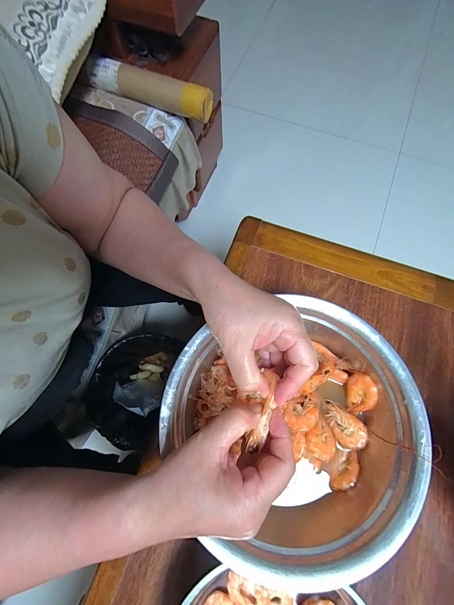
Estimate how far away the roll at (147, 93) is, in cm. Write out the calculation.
Opposite edges: (84, 66), (213, 107)
Physical size: about 29.5 cm
Apparent size = sqrt((213 - 84)^2 + (107 - 66)^2) = 135 px
Focal length: about 260 px
Depth = focal length * physical size / apparent size = 260 * 29.5 / 135 = 56.8 cm
